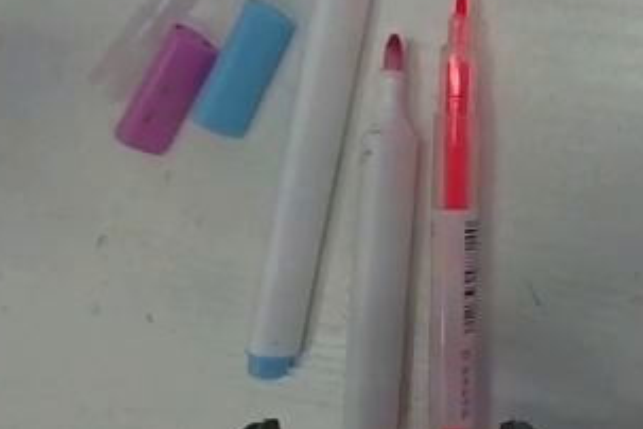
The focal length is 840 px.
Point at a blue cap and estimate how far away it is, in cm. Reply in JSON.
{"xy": [245, 66], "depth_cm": 18.7}
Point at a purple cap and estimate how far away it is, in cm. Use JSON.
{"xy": [162, 90], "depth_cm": 19.5}
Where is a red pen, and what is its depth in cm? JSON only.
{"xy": [453, 268], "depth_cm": 18.5}
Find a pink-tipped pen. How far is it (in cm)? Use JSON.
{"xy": [380, 289], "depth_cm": 18.5}
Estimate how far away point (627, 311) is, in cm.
17.4
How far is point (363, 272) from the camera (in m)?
0.18
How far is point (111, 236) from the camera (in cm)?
21.7
